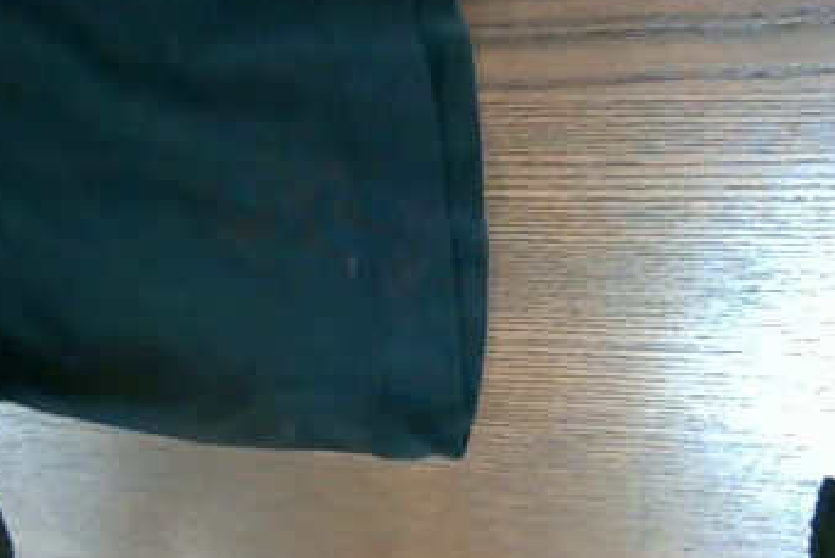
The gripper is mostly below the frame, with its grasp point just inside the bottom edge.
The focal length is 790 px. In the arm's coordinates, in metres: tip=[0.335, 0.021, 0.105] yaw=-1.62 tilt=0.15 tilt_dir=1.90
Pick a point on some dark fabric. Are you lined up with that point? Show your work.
Dark fabric: at (47, 113)
Where the gripper would land: (452, 175)
Error right in the image ~ -0.105 m
Error up in the image ~ 0.010 m
Image right, in the arm's axes = (cos(yaw), sin(yaw)) = (cos(-1.62), sin(-1.62)) = (-0.049, -0.999)
Image up, in the arm's axes = (-sin(yaw), cos(yaw)) = (0.999, -0.049)
Move = error right * image right + error up * image up = -0.105 * (-0.049, -0.999) + 0.010 * (0.999, -0.049) = (0.015, 0.104) m
Target = tip + move = (0.335, 0.021) + (0.015, 0.104) = (0.350, 0.125) m
Length of the move = sqrt(0.015**2 + 0.104**2) = 0.105 m
Lined up (within 0.02 m)? 0.105 >= 0.02, so no
